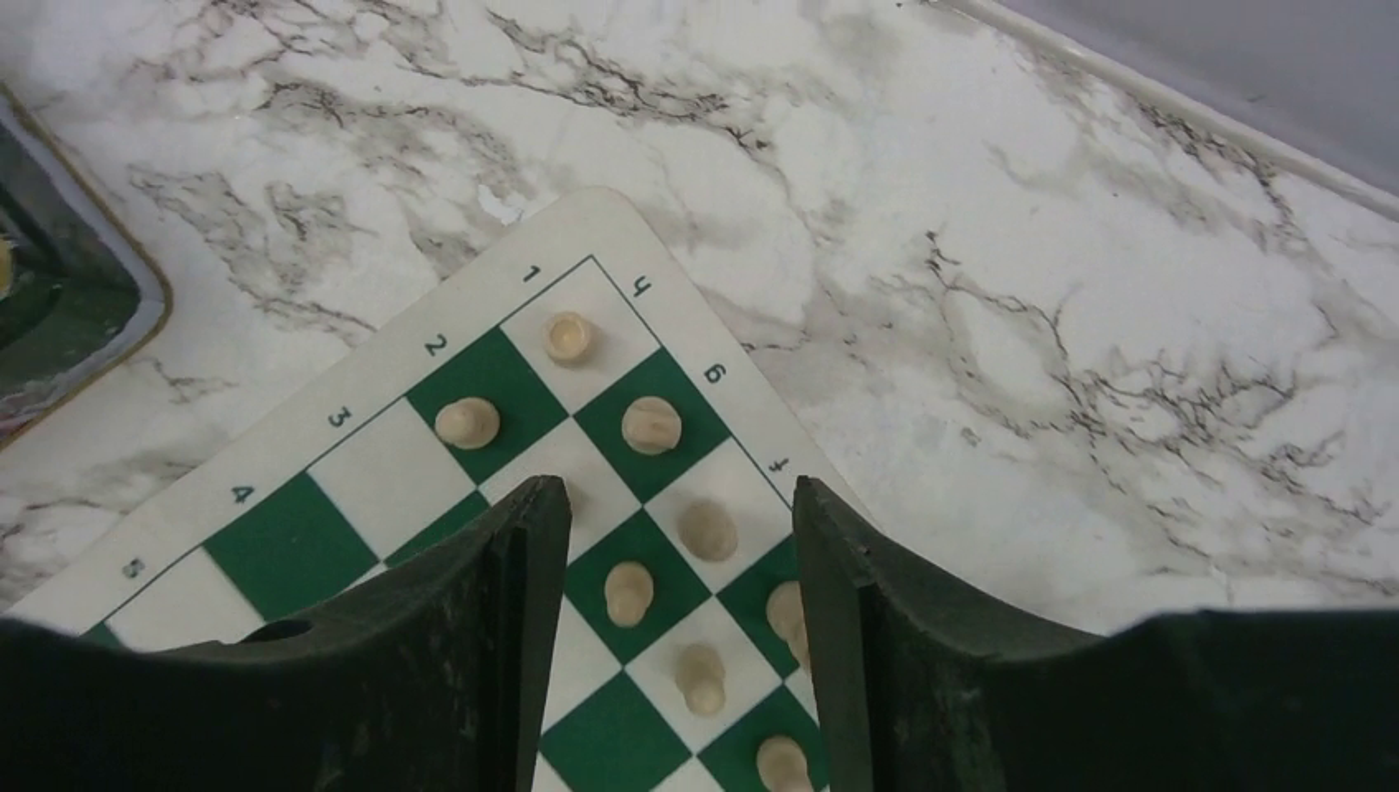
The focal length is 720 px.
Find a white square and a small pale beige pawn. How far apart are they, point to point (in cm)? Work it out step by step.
White square: pixel (391, 477), depth ≈ 22.4 cm
Small pale beige pawn: pixel (469, 419), depth ≈ 21.1 cm
Offset in the image plane ≈ 3.4 cm
Depth offset = 22.4 - 21.1 = 1.3 cm
Total distance = √(offset in the image plane² + depth offset²) = √(3.4² + 1.3²) = 3.6 cm
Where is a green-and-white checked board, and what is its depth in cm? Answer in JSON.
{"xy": [337, 487], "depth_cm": 22.2}
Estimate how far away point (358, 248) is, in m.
0.226
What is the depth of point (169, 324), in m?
0.220
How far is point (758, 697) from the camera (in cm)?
23.3
